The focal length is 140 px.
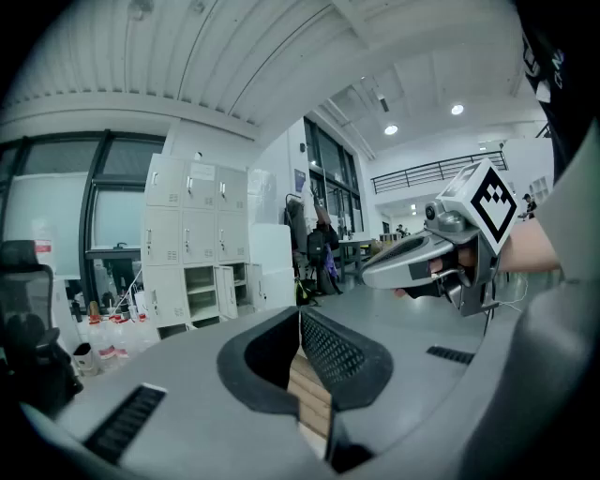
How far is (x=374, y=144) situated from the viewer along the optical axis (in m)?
5.649

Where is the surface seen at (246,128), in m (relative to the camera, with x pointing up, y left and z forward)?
(1.721, 0.845, 1.840)

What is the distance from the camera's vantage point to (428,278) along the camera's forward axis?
0.364 ft

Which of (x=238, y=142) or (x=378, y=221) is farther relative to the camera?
(x=378, y=221)

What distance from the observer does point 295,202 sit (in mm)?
2093

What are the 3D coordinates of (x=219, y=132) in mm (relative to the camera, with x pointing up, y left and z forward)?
(1537, 1163, 1630)

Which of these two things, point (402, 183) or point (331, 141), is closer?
point (331, 141)

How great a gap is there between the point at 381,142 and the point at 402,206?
327.7 centimetres

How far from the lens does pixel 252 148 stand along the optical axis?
201.9 cm

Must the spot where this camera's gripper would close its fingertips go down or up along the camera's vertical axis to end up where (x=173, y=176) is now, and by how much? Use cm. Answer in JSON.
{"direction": "up", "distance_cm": 57.5}

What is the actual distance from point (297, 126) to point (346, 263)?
11.216 ft

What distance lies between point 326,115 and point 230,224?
5.174 meters

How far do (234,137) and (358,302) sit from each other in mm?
2984

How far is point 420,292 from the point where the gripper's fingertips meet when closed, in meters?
0.164

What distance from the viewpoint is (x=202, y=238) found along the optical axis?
1093mm

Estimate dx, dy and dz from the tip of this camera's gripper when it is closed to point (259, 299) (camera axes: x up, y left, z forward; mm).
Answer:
(-515, 380, 1111)

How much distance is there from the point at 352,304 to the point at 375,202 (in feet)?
20.133

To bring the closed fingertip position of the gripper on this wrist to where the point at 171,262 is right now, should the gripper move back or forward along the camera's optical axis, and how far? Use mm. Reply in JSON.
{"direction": "forward", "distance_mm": 782}

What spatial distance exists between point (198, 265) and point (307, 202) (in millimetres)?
1619

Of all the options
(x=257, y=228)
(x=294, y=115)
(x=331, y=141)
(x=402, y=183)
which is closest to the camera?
(x=257, y=228)

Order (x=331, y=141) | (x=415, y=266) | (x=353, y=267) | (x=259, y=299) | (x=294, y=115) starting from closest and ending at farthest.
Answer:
(x=415, y=266) < (x=259, y=299) < (x=294, y=115) < (x=353, y=267) < (x=331, y=141)

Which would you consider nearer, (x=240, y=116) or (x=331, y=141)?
(x=240, y=116)

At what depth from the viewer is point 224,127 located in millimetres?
1603

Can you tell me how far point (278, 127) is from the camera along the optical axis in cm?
190.2

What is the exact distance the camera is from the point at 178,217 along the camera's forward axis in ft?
3.133

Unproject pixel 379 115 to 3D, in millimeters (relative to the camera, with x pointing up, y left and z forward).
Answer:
(4519, -2933, 3871)

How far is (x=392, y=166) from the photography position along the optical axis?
572.9 centimetres
